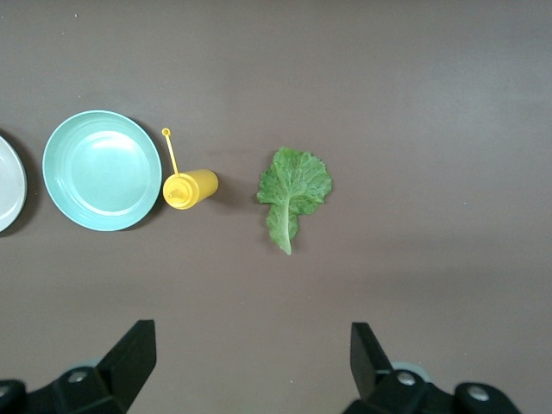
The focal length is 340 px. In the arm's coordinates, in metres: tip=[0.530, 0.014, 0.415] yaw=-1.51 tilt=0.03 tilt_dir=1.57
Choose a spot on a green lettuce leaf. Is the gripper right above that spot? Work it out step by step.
Green lettuce leaf: at (296, 185)
Going straight down, the gripper lands at: (275, 217)
Error right in the picture ≈ 0.035 m
Error up in the picture ≈ 0.053 m
Picture right, in the arm's axes = (cos(yaw), sin(yaw)) = (cos(-1.51), sin(-1.51)) = (0.061, -0.998)
Picture up, in the arm's axes = (-sin(yaw), cos(yaw)) = (0.998, 0.061)
Move = error right × picture right + error up × picture up = 0.035 × (0.061, -0.998) + 0.053 × (0.998, 0.061) = (0.055, -0.032) m
Goal = tip + move = (0.530, 0.014) + (0.055, -0.032) = (0.585, -0.018) m
Distance to move = √(0.055² + (-0.032)²) = 0.064 m
Lined up (within 0.02 m)? 0.064 ≥ 0.02, so no
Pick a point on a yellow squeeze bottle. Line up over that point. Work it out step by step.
Yellow squeeze bottle: at (185, 189)
Going straight down, the gripper lands at: (275, 217)
Error right in the picture ≈ -0.110 m
Error up in the picture ≈ 0.056 m
Picture right, in the arm's axes = (cos(yaw), sin(yaw)) = (cos(-1.51), sin(-1.51)) = (0.061, -0.998)
Picture up, in the arm's axes = (-sin(yaw), cos(yaw)) = (0.998, 0.061)
Move = error right × picture right + error up × picture up = -0.110 × (0.061, -0.998) + 0.056 × (0.998, 0.061) = (0.049, 0.113) m
Goal = tip + move = (0.530, 0.014) + (0.049, 0.113) = (0.579, 0.127) m
Distance to move = √(0.049² + 0.113²) = 0.123 m
Lined up before moving (within 0.02 m)? 0.123 ≥ 0.02, so no
